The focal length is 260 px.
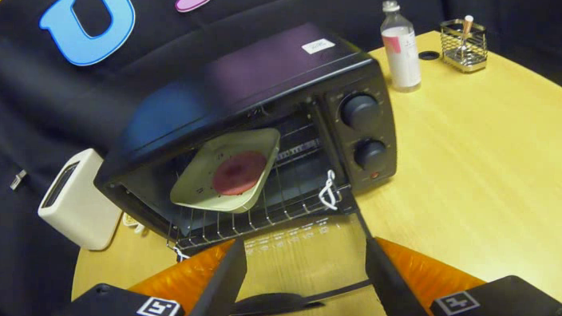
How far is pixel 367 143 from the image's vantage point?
0.859ft

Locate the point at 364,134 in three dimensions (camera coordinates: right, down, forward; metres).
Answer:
(0.084, -0.027, 0.252)

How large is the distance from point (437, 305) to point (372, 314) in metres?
0.204

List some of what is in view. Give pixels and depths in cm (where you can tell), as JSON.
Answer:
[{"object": "bottle", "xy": [401, 47], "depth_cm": 38.7}, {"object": "bench", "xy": [501, 162], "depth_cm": 25.6}, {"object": "toaster oven", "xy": [262, 114], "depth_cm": 21.3}, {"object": "cream box-shaped appliance", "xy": [77, 200]}, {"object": "wire basket", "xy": [464, 45]}]

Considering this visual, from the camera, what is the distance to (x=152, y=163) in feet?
0.756

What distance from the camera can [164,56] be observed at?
0.651 meters

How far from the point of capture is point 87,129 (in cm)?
71.9

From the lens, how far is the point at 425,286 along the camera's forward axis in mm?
84

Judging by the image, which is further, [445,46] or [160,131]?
[445,46]

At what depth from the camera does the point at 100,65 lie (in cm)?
61.2

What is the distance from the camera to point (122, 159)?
0.797 ft

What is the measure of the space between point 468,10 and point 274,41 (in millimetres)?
889

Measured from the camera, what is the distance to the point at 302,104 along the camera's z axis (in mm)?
216

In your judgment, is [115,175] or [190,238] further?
[190,238]

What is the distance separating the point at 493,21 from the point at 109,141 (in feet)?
4.963

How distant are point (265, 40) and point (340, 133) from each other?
24.3 cm

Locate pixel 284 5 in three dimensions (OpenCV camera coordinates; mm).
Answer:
(1, -492, 619)
